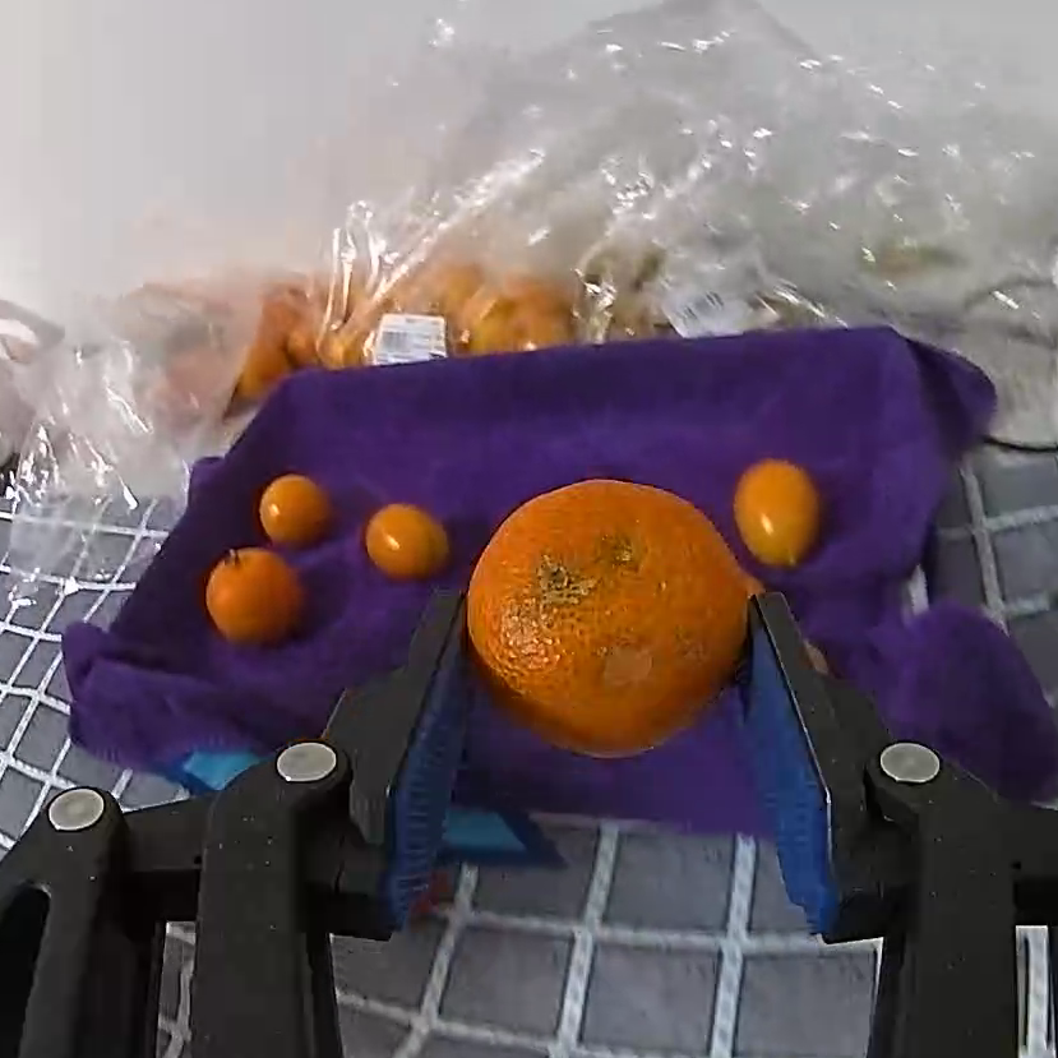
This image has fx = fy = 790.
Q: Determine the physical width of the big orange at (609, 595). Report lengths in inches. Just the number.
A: 1.5
